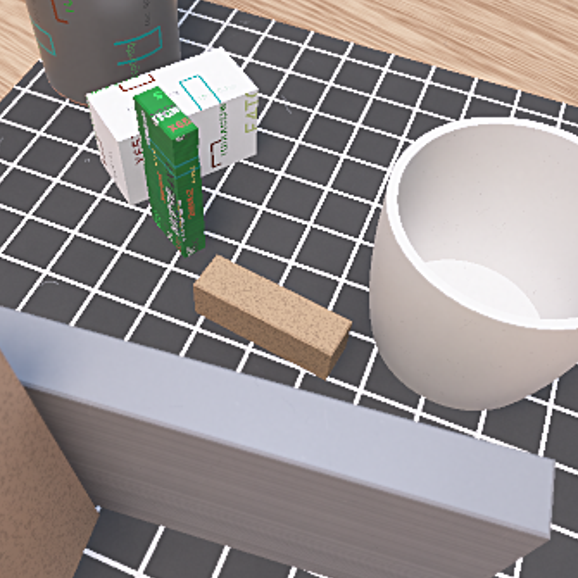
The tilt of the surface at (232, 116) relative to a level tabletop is 90°.
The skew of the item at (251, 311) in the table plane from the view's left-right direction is 29°.
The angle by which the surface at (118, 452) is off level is 90°.
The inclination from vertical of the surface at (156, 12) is 0°.
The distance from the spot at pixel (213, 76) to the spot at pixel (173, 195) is 2.8 in.
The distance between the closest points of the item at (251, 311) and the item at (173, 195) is 0.8 in.
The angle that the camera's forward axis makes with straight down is 35°.
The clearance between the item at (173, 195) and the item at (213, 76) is 0.4 in.
